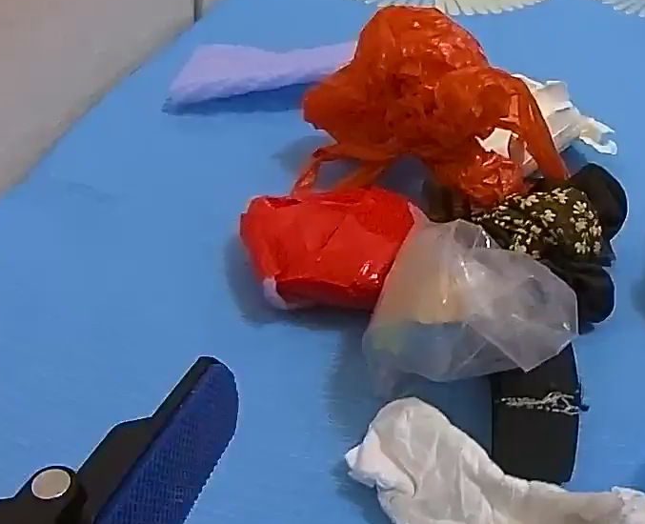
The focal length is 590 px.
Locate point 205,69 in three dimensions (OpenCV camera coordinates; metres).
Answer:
(-0.084, -0.127, 0.381)

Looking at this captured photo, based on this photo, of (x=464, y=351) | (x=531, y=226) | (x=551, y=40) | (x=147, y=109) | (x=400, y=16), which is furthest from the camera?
(x=551, y=40)

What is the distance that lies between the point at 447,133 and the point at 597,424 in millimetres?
134

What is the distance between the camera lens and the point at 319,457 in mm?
187

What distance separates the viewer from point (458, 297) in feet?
0.53

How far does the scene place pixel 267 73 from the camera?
0.37 m

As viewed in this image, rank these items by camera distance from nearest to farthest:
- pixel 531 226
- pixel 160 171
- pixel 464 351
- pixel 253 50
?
pixel 464 351 → pixel 531 226 → pixel 160 171 → pixel 253 50

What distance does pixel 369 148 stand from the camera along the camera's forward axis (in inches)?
11.32

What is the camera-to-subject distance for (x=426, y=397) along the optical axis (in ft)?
0.65

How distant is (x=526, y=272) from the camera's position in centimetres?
15.9

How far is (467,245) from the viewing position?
177mm

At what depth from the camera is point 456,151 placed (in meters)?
0.26

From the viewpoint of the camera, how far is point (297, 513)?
6.76 inches

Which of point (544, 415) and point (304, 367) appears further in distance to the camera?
point (304, 367)

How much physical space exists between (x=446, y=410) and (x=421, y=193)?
0.440ft

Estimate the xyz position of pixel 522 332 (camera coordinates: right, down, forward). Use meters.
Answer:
(0.055, 0.020, 0.156)

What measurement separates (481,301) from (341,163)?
6.58 inches

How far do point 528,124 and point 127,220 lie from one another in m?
0.20

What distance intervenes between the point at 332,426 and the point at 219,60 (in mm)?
288

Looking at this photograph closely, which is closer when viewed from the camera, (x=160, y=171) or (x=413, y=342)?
(x=413, y=342)

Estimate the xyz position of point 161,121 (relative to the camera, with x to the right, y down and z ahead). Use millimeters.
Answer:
(-106, -85, 359)

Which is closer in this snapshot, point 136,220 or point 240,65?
point 136,220

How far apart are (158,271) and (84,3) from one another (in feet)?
0.70
